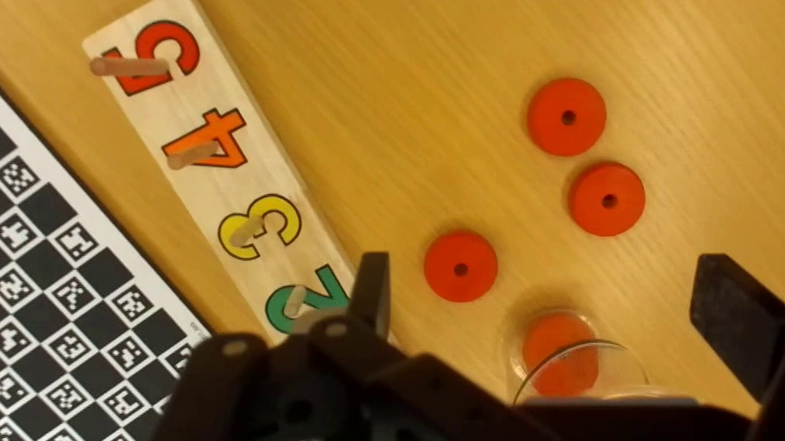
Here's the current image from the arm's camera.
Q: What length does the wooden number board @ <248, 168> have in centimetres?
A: about 16.1 cm
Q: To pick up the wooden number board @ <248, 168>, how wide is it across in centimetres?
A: about 5.5 cm
